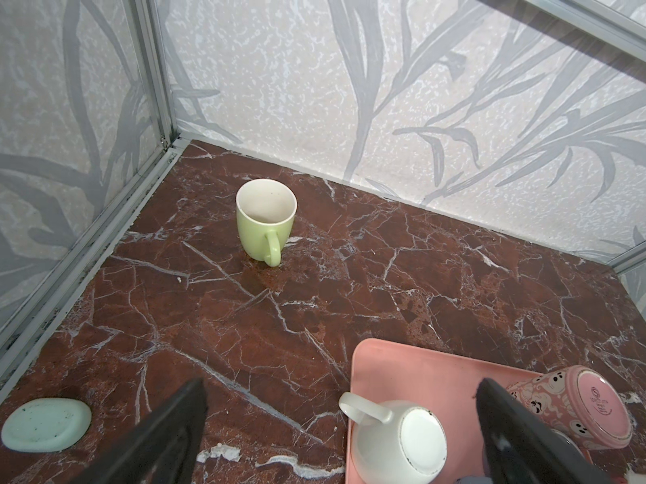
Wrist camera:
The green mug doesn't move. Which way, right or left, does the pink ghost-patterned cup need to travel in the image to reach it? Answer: left
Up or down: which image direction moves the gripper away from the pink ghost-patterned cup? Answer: up
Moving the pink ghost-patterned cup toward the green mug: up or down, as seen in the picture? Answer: up
